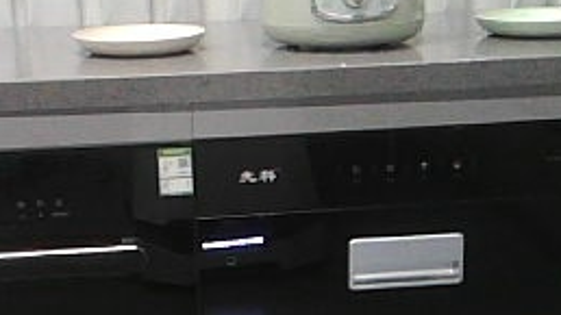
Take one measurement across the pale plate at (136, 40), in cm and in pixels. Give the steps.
Real span ≈ 17.3 cm
Endpoints: (77, 40), (198, 40)
Apparent span = 198 − 77 = 121 px
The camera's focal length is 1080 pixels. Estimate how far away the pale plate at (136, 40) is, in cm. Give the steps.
Distance from the camera = focal length × real span / apparent span = 1080 × 17.3 / 121 = 154.4 cm
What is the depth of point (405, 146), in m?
1.47
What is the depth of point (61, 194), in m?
1.42
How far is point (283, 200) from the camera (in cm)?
145.9
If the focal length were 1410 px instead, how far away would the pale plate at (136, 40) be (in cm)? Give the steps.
Distance from the camera = focal length × real span / apparent span = 1410 × 17.3 / 121 = 201.6 cm
